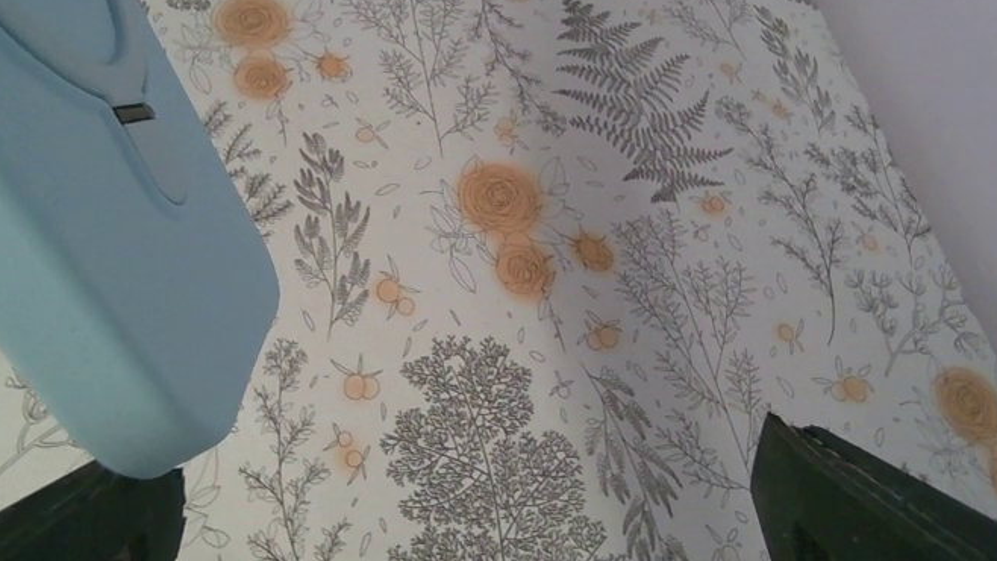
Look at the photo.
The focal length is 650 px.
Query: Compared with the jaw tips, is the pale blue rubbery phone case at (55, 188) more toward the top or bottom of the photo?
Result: The pale blue rubbery phone case at (55, 188) is nearer the top of the photo than the jaw tips.
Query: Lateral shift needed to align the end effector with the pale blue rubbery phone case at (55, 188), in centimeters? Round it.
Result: Measured sideways from the fingers, the position of the pale blue rubbery phone case at (55, 188) is 5 cm left.
